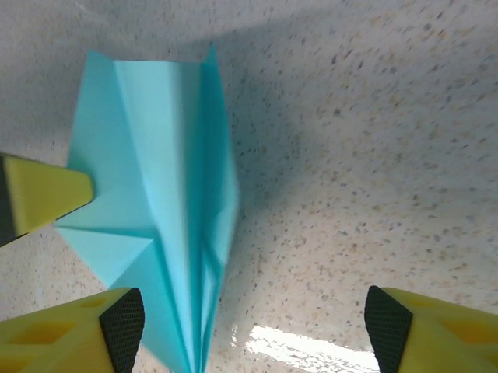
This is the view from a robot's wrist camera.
Query: aligned with the plane at (156, 155) within 30 millimetres? Return a boolean.
Result: false
Query: How far should the end effector advance along its axis to be level with the plane at (156, 155) in millimeters? Just the number.
Result: 86
